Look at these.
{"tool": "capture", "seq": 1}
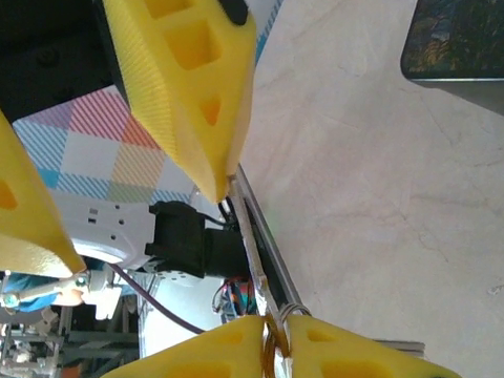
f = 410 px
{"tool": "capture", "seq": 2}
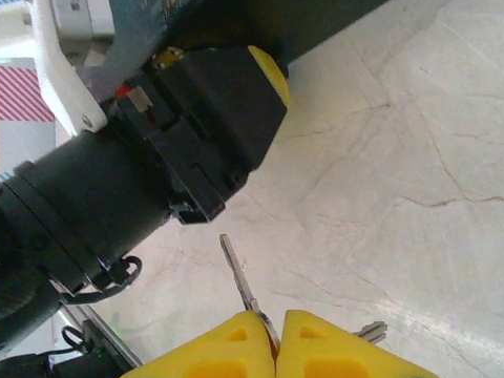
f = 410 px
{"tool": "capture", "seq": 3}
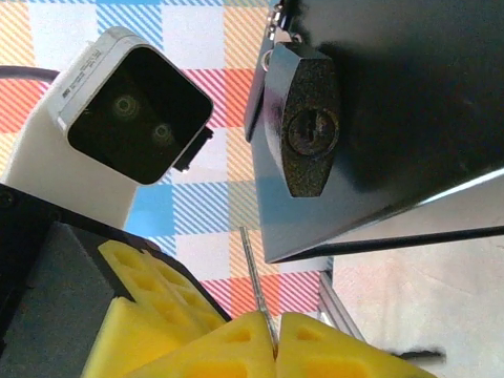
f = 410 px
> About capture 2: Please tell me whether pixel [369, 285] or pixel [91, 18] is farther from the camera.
Pixel [369, 285].
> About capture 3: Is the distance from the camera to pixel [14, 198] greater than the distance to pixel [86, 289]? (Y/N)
Y.
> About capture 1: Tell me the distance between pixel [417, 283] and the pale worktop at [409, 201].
6.4 cm.
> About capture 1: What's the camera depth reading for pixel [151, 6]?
9.1 cm.
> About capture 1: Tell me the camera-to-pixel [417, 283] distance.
29.7 cm.
